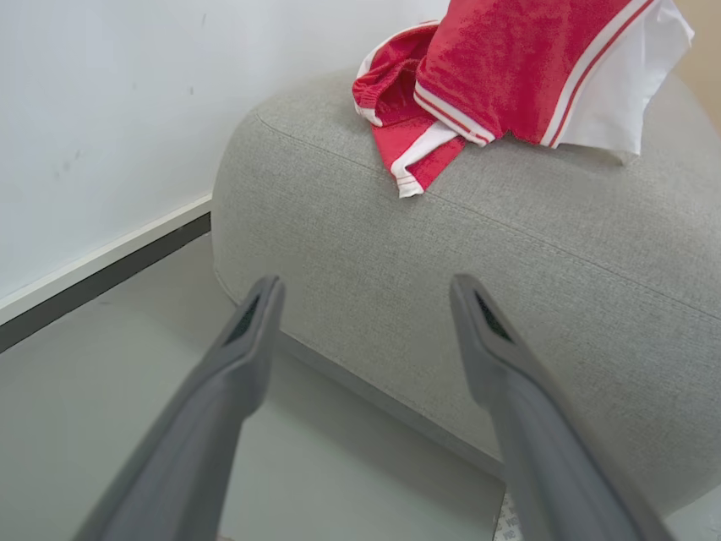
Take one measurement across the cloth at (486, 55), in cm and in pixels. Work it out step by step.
Real size ≈ 25.7 cm
Endpoints: (356, 79), (684, 20)
Apparent size = √((684 - 356)² + (79 - 20)²) = 333 px
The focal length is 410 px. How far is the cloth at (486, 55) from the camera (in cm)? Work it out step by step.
Distance = focal length × real size / apparent size = 410 × 25.7 / 333 = 31.6 cm
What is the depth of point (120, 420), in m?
0.470
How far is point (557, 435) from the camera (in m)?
0.062
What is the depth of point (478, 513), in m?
0.462
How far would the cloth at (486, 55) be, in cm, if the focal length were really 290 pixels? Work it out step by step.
Distance = focal length × real size / apparent size = 290 × 25.7 / 333 = 22.4 cm
